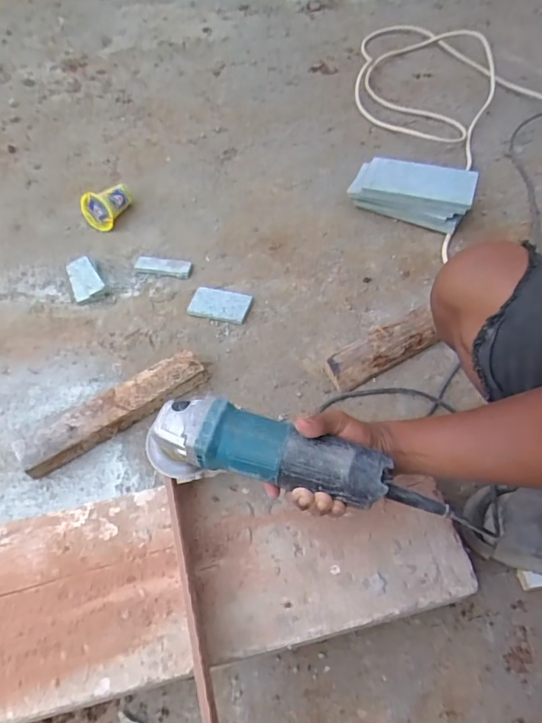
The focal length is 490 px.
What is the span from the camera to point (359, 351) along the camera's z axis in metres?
0.757

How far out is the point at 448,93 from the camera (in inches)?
44.31

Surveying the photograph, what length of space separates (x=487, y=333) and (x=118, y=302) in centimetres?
62.7

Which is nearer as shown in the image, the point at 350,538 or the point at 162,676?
the point at 162,676

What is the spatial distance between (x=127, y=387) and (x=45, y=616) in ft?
1.045

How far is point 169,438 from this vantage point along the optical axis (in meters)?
0.497

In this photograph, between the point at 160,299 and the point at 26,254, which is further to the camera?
the point at 26,254

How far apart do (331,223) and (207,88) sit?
1.746ft

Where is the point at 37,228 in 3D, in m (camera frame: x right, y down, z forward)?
(-0.467, -0.265, 1.012)

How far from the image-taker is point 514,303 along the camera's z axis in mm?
467

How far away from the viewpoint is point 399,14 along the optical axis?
1.312 m

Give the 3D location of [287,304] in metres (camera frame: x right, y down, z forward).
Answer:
(0.029, -0.098, 0.855)

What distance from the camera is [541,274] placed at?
46.5 cm

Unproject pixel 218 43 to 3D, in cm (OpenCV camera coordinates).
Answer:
(-13.5, -82.2, 131.9)

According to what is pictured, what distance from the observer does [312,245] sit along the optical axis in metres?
0.924

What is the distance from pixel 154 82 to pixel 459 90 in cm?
73.0

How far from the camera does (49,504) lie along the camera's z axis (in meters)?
0.685

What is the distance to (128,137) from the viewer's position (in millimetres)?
1158

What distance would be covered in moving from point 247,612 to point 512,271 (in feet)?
1.444

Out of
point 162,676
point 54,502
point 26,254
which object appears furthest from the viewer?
point 26,254

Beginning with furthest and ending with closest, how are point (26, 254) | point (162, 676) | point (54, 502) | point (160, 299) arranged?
point (26, 254) > point (160, 299) > point (54, 502) > point (162, 676)

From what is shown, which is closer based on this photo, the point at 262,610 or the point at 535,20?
the point at 262,610

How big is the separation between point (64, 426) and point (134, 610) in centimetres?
29.2
